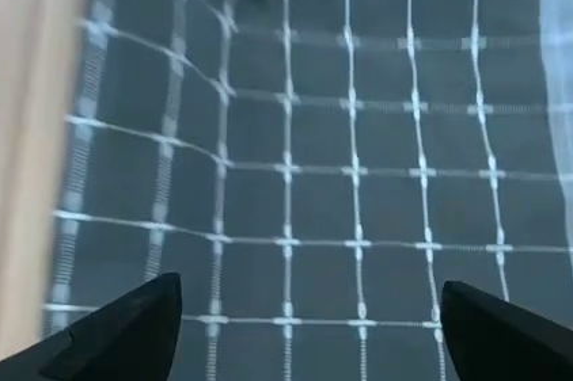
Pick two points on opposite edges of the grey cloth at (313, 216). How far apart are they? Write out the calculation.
Real size: about 21.6 cm
Opposite edges: (56, 216), (568, 216)
Apparent size = 568 - 56 = 512 px
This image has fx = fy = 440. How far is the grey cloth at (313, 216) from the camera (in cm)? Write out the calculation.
Distance from the camera = focal length * real size / apparent size = 440 * 21.6 / 512 = 18.6 cm
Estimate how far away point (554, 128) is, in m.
0.190
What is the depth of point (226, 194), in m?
0.191
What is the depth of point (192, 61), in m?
0.207
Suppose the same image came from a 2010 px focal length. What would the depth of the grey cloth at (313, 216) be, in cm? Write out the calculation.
Distance from the camera = focal length * real size / apparent size = 2010 * 21.6 / 512 = 84.8 cm
